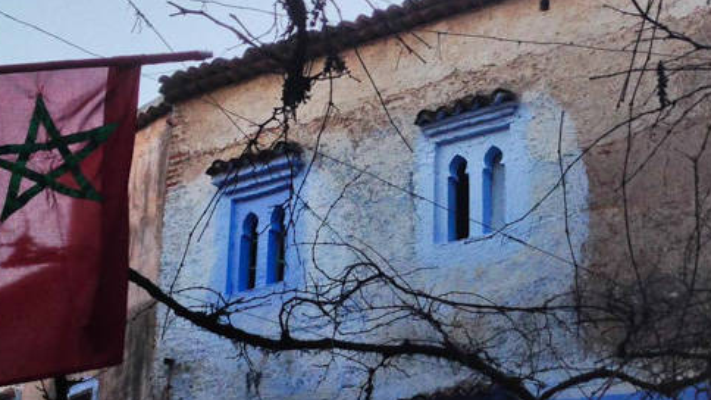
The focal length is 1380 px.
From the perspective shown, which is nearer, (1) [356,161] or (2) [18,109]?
(2) [18,109]

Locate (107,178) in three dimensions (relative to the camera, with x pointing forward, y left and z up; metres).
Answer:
(5.84, 1.02, 0.08)

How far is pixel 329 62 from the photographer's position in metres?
6.36

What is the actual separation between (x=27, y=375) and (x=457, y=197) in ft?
31.7

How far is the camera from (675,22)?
1384cm

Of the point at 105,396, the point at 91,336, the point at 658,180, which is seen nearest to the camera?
the point at 91,336

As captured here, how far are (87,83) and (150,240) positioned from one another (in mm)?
11160

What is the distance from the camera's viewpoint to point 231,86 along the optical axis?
17.0m

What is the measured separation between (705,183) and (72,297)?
850cm

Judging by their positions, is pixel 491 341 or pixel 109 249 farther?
pixel 491 341

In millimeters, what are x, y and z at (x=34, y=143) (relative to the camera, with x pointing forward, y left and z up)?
(5773, 1295, 225)

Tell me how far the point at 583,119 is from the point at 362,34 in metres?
3.08

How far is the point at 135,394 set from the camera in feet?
52.8

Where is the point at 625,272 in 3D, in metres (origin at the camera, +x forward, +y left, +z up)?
(13.39, -2.65, -0.71)

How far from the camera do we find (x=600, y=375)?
5.72 meters

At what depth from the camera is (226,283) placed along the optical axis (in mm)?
15848

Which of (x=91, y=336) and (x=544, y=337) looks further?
(x=544, y=337)

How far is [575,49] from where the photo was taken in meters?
14.4

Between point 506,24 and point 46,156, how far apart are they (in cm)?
985

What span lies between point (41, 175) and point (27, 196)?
0.11m

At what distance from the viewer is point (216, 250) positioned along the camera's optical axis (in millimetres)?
16167

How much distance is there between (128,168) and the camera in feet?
19.6

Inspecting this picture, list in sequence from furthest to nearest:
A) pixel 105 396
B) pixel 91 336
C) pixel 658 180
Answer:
pixel 105 396
pixel 658 180
pixel 91 336
